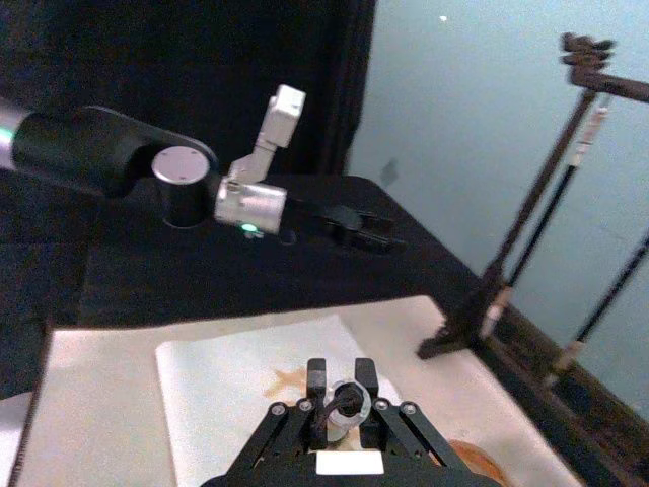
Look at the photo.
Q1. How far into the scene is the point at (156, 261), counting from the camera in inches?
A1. About 22.4 in.

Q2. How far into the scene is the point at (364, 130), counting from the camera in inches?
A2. About 39.9 in.

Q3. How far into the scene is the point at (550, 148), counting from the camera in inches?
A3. About 21.8 in.

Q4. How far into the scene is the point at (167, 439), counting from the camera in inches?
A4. About 13.9 in.

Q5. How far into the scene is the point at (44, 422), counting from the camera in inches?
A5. About 13.7 in.

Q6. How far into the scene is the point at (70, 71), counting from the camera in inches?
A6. About 28.2 in.

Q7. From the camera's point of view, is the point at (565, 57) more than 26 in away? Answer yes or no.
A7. No.

